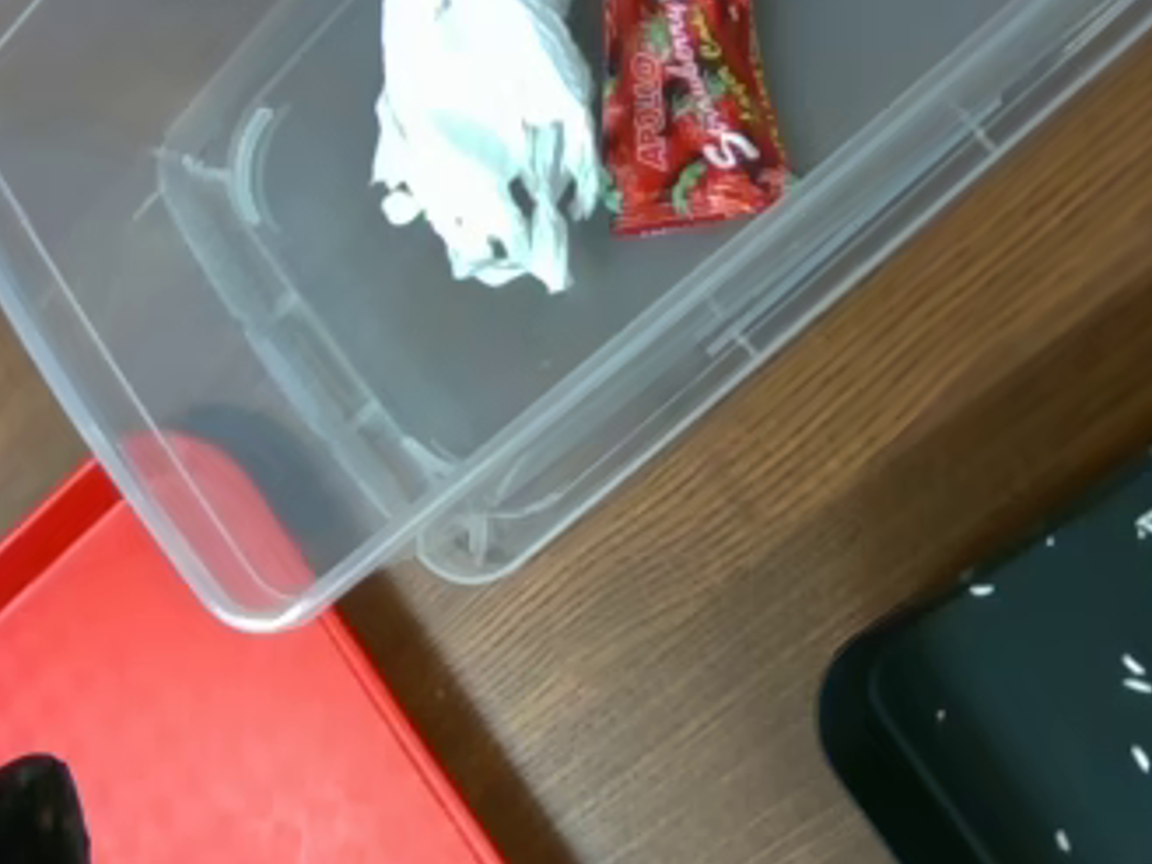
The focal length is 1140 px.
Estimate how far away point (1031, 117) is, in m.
0.304
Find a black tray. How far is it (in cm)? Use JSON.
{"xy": [982, 715], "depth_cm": 30.5}
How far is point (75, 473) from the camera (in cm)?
40.0
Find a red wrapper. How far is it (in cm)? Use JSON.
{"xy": [695, 152], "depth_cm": 31.1}
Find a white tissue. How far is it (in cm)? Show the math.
Location: (484, 99)
Edges: (384, 92), (590, 103)
Apparent size = sqrt((590 - 384)**2 + (103 - 92)**2) = 206 px
Physical size ~ 6.1 cm
Depth = focal length * physical size / apparent size = 1140 * 6.1 / 206 = 33.8 cm
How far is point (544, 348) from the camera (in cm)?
34.3
